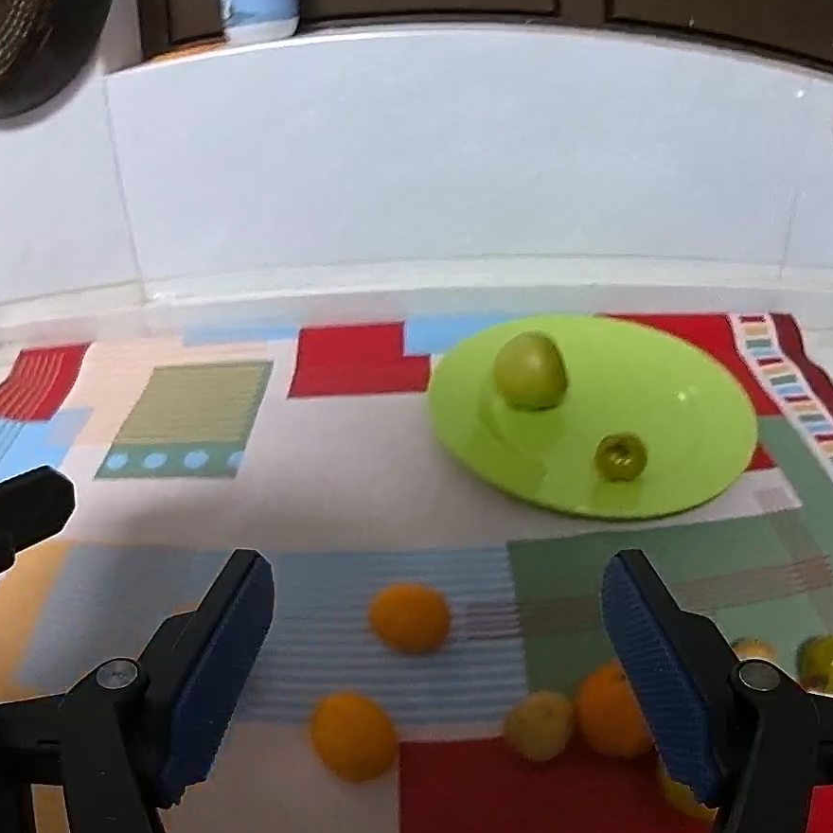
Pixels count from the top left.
Comparing the lime green plate with the small green fruit at (x=825, y=661), the nearer to the camera is the small green fruit.
To grasp the large green apple, the gripper must open about 47 millimeters.
The depth of the orange is 188 millimeters.
The camera sees the yellowish fruit at (x=537, y=722) at a depth of 192 millimeters.
The Euclidean distance from the large green apple at (x=528, y=369) to the orange at (x=350, y=735) measures 249 millimeters.
